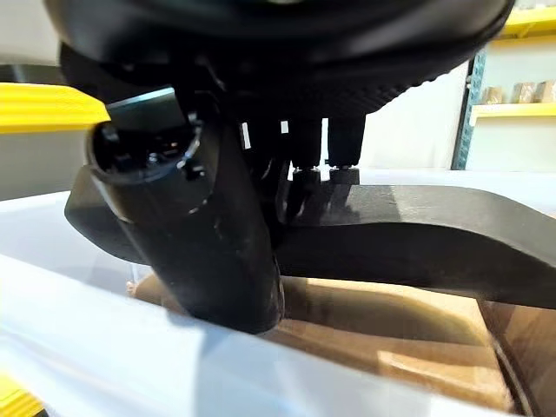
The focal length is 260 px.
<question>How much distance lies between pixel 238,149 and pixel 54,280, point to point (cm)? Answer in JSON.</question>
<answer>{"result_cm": 7.6}</answer>
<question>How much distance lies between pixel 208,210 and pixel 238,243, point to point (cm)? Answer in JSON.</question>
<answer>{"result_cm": 1.2}</answer>
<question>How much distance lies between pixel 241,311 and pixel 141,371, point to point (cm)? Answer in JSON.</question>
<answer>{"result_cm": 2.7}</answer>
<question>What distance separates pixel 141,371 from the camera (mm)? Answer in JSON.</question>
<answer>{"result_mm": 61}</answer>
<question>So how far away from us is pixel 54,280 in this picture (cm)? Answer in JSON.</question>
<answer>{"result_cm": 8.4}</answer>
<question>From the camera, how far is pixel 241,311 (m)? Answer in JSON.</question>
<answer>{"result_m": 0.075}</answer>
